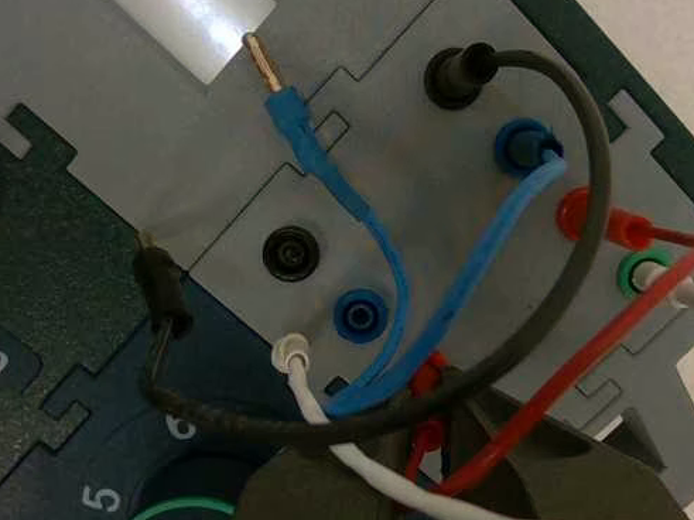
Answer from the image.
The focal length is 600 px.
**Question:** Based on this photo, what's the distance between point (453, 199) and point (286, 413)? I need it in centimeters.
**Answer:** About 7.0 cm.

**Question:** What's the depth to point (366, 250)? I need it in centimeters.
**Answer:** About 14.7 cm.

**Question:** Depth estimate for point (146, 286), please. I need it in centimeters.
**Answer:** About 12.2 cm.

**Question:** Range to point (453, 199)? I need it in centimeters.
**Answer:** About 14.4 cm.

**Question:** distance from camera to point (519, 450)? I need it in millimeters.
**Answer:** About 88 mm.

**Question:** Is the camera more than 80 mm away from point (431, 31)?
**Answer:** Yes.

